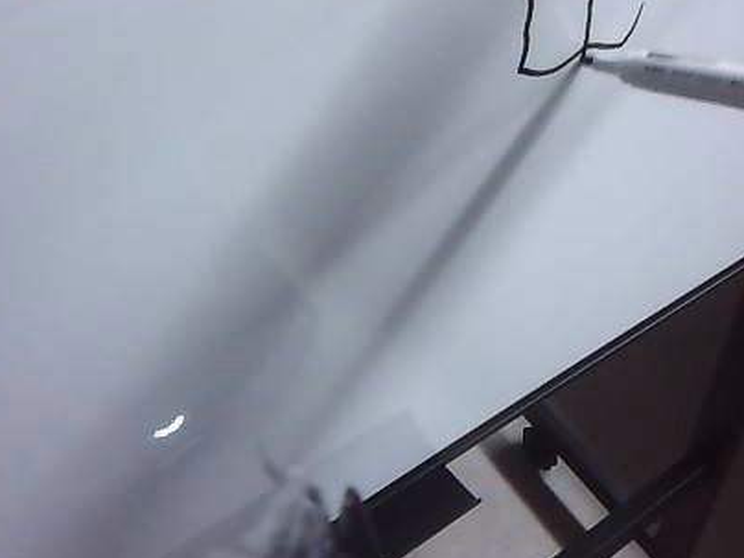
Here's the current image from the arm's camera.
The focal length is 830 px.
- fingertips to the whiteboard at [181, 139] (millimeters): 182
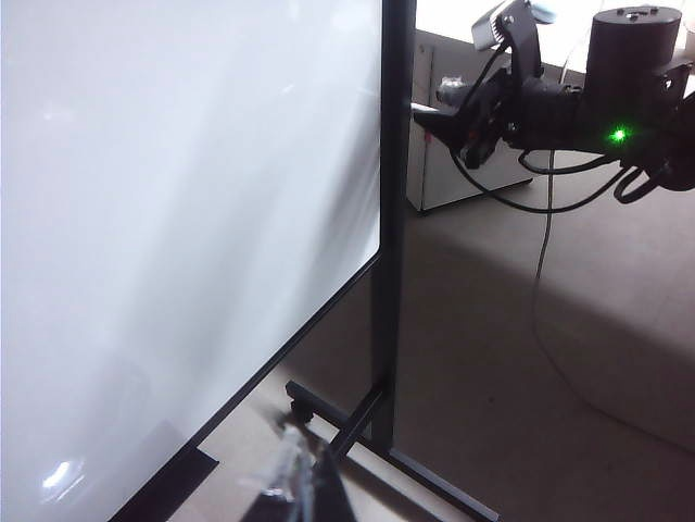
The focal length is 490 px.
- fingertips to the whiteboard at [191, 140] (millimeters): 279
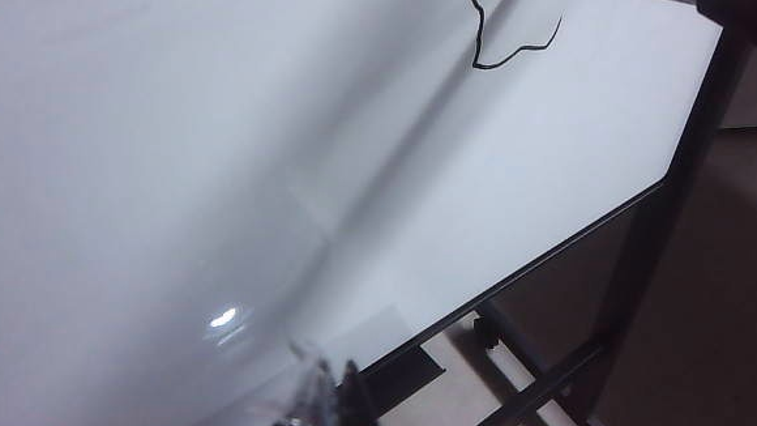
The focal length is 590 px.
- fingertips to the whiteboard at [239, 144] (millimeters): 189
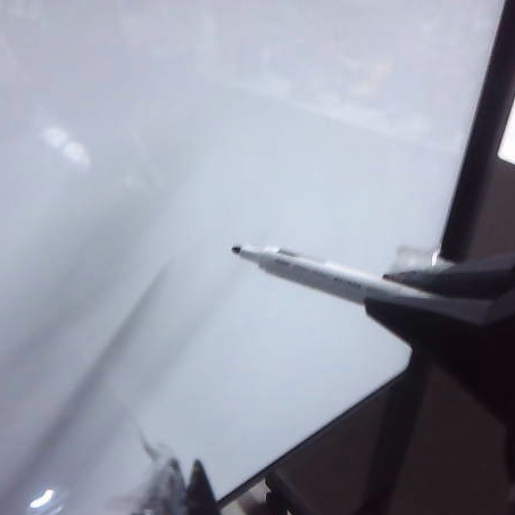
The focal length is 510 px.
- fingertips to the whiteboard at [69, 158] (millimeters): 198
